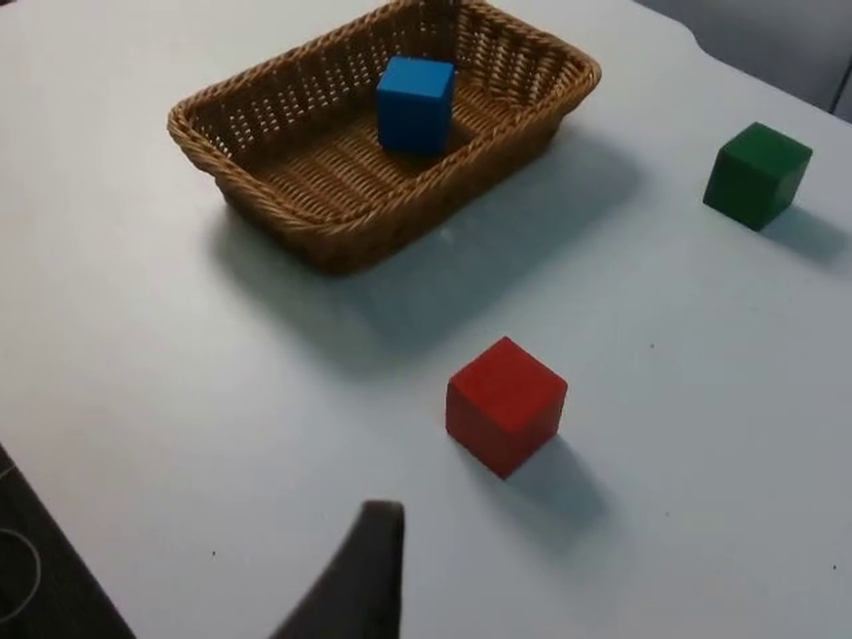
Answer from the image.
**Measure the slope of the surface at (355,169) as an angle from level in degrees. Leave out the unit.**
1

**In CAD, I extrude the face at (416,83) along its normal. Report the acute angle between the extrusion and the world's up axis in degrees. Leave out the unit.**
0

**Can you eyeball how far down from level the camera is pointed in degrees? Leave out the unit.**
48

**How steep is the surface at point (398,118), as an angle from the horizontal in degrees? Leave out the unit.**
89

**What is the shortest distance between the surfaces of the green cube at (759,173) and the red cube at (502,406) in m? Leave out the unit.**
0.24

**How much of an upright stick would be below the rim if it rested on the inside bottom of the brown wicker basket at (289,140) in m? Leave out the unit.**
0.06

